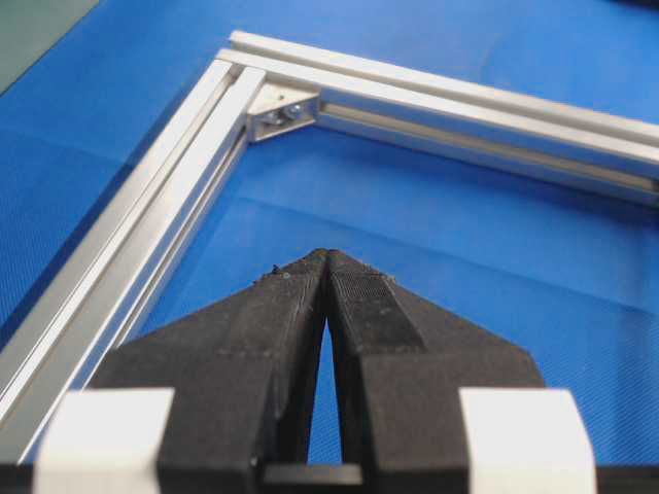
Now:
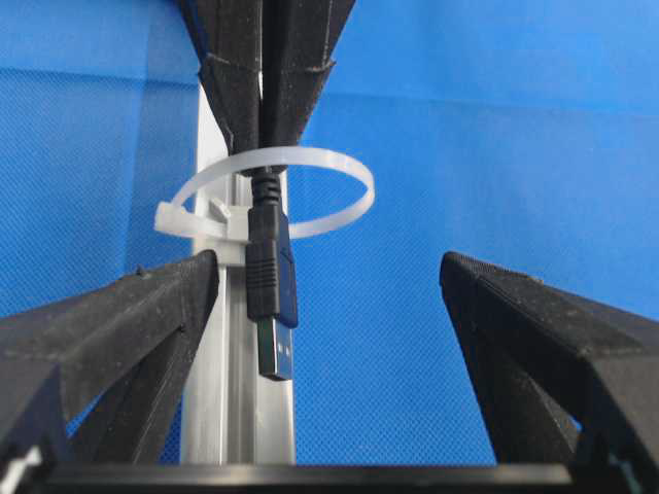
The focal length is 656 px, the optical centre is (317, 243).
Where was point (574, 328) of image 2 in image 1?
on the gripper
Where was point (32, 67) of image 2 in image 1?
[564, 286]
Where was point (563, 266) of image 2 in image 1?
out of view
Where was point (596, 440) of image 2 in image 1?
on the gripper
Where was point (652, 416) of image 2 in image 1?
on the gripper
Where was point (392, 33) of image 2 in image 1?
out of view
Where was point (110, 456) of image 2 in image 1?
on the gripper
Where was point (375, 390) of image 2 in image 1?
out of view
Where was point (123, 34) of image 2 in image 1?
[637, 269]
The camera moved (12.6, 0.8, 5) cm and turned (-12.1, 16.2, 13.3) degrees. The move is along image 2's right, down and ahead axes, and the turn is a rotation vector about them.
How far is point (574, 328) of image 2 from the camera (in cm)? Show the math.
In image 1: it moves with the camera, so can't triangulate
Depth ≈ 9.4 cm
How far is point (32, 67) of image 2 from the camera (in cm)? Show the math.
In image 1: (564, 286)
Lens distortion: small
Corrected for the turn = (564, 286) rotated by (12.1, -16.2, -13.3) degrees = (358, 114)
Disparity in x = 358 - 32 = 326 px
Pixels from centre = 358 - 317 = 41 px
Depth = (focal length × move right - pixels from centre × move ahead) / disparity = (656 × 12.6 - 41 × 5) / 326 = (8265.6 - 205) / 326 = 8060.6 / 326 = 24.7 cm
